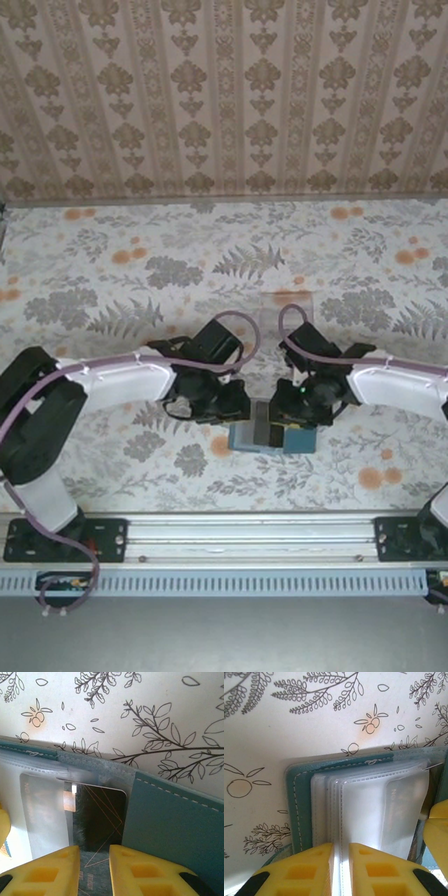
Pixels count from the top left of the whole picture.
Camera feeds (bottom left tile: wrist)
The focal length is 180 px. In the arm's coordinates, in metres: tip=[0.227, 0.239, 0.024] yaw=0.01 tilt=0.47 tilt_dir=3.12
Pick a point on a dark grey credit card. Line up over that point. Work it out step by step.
Dark grey credit card: pixel (98, 817)
Going straight down, the gripper lands at: (95, 852)
Gap right in the picture ≈ 0.001 m
Gap up in the picture ≈ 0.021 m
Picture right, in the arm's axes = (cos(yaw), sin(yaw)) = (cos(0.01), sin(0.01)) = (1.000, 0.010)
Picture up, in the arm's axes = (-sin(yaw), cos(yaw)) = (-0.010, 1.000)
Move = gap right * picture right + gap up * picture up = 0.001 * (1.000, 0.010) + 0.021 * (-0.010, 1.000) = (0.001, 0.021) m
New position = tip + move = (0.227, 0.239) + (0.001, 0.021) = (0.228, 0.260) m
Length of the move = sqrt(0.001^2 + 0.021^2) = 0.021 m
Already lined up (within 0.02 m)? 0.021 >= 0.02, so no
